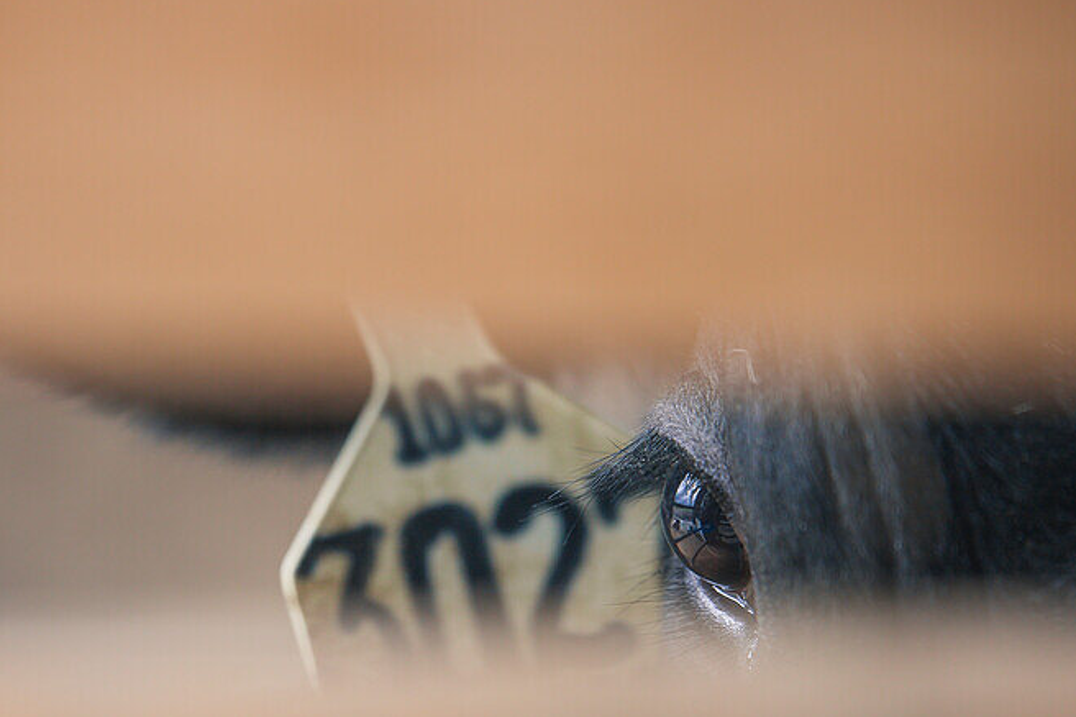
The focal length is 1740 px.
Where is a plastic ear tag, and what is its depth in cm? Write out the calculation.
Location: (466, 524)
Endpoints: (358, 322), (568, 665)
Size in pixels = √((568 − 358)² + (665 − 322)²) = 402 px
Real size ≈ 8.0 cm
Distance = focal length × real size / size in pixels = 1740 × 8.0 / 402 = 34.6 cm
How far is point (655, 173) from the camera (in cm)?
12.7
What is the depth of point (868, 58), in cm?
12.8
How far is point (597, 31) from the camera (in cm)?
12.7
